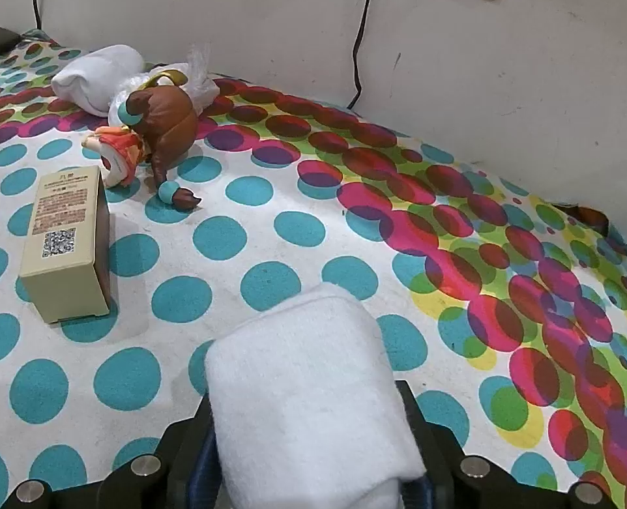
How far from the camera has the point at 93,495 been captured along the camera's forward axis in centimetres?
6.5

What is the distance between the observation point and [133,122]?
0.573 feet

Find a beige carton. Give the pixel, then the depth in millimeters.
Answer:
(68, 244), 122 millimeters

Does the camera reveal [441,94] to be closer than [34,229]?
No

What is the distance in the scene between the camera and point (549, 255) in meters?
0.209

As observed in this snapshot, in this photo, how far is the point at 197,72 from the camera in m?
0.214

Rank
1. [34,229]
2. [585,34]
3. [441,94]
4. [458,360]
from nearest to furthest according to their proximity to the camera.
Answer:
[34,229], [458,360], [585,34], [441,94]

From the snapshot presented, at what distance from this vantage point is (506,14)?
0.639 feet

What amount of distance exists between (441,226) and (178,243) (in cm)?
13.2

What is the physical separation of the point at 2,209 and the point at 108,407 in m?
0.136

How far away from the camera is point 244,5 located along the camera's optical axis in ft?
0.859

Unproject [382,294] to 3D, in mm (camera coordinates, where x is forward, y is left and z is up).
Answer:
(167, -29, -17)

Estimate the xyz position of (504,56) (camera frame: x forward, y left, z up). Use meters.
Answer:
(0.213, -0.121, 0.128)

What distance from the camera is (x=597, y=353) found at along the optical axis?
6.39 inches

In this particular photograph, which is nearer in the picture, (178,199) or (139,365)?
(139,365)

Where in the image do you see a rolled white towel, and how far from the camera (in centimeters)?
(315,420), 7.3 centimeters

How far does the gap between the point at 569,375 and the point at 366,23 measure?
0.242m

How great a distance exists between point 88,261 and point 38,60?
0.365 m

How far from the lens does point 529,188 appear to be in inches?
10.17
